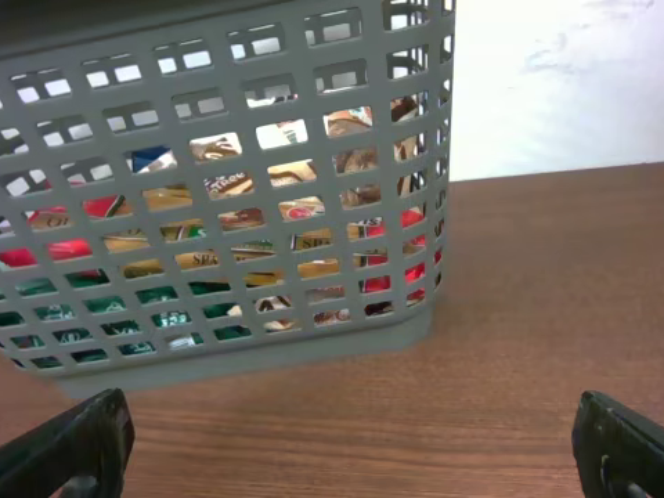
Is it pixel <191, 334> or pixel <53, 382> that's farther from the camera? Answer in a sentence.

That's pixel <53, 382>.

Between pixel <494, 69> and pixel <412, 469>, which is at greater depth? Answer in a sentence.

The farther one is pixel <494, 69>.

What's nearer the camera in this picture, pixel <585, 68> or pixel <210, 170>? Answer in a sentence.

That's pixel <210, 170>.

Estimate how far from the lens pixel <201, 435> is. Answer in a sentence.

It's roughly 31.9cm from the lens.

